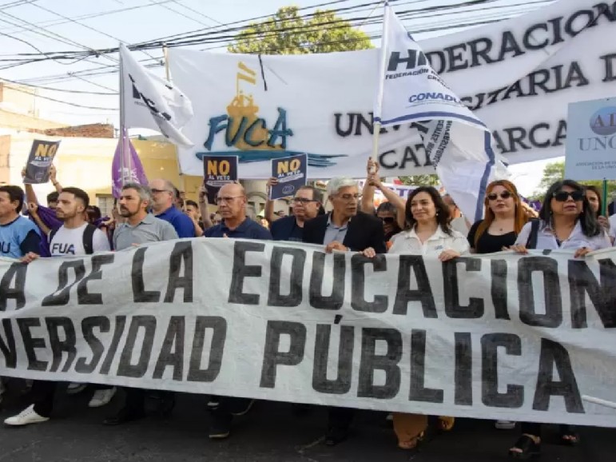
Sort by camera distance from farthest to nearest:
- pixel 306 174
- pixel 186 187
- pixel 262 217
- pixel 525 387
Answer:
pixel 186 187 > pixel 262 217 > pixel 306 174 > pixel 525 387

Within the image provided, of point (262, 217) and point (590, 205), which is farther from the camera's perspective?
point (262, 217)

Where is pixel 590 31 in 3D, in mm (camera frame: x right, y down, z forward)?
(2441, -1727, 5938)

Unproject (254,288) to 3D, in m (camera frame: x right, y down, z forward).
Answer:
(-0.34, 0.37, 4.27)

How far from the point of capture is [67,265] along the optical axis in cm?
471

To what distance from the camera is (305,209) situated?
530 centimetres

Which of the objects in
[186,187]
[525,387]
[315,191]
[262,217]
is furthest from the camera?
[186,187]

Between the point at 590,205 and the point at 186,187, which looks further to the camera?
the point at 186,187

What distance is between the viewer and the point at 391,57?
18.5 ft

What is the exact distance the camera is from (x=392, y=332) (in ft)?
13.3

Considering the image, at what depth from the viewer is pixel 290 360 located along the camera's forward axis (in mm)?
4081

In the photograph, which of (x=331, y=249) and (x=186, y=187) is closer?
(x=331, y=249)

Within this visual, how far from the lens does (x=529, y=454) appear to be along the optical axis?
3881mm

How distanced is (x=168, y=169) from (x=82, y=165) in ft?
9.14

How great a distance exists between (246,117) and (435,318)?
3849 millimetres

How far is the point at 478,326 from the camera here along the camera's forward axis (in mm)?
3967

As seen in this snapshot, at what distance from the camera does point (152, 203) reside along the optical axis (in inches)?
211

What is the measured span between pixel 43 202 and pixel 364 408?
361 inches

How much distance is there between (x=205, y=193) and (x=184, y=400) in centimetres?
214

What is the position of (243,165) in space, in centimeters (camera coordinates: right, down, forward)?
(-69, -70, 720)

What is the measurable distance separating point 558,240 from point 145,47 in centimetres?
1042

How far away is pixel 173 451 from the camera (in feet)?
13.3

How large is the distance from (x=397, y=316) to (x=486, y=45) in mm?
3453
